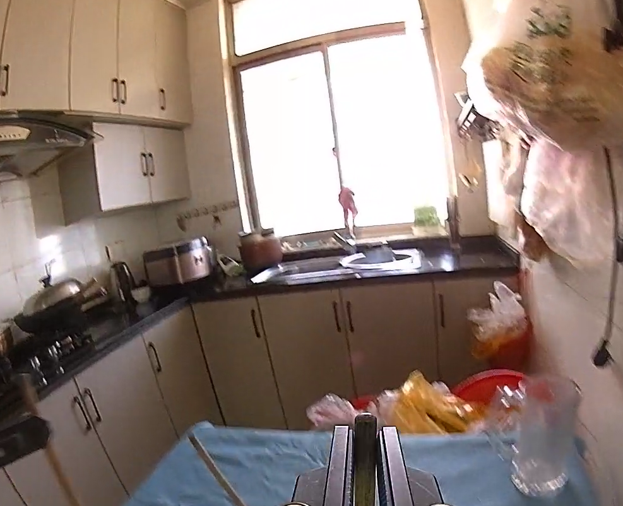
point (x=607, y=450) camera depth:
49.4 centimetres.
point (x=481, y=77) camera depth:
51.1 centimetres.
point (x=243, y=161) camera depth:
225.7 centimetres.
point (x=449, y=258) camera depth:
159.6 centimetres.
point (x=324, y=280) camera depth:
156.1 centimetres.
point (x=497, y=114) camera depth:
56.1 centimetres.
